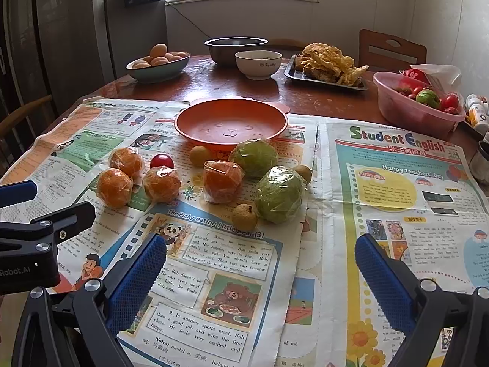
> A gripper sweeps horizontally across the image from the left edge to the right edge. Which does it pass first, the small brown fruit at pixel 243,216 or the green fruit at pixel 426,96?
the small brown fruit
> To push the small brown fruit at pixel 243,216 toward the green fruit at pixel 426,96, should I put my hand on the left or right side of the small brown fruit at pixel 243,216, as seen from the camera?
left
